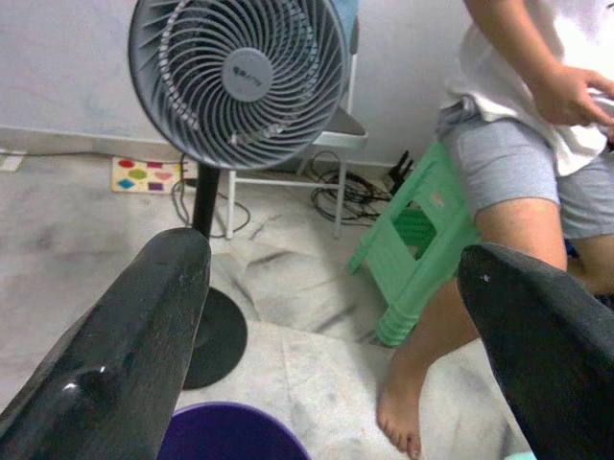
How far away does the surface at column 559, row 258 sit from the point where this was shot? Somewhere near 65.4cm.
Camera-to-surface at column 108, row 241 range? 104.3cm, roughly.
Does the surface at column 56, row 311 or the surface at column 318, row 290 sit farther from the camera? The surface at column 318, row 290 lies farther out.
